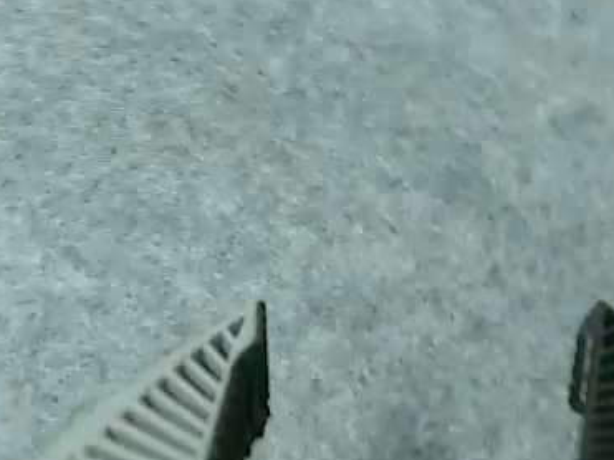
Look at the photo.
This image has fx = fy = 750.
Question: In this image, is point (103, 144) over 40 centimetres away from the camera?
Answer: no

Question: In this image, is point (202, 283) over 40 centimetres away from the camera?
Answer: no

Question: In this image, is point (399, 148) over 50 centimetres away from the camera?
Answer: no

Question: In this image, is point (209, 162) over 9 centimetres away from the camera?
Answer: yes

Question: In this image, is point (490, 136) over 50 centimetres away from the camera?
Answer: no

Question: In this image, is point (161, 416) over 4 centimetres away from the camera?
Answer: yes

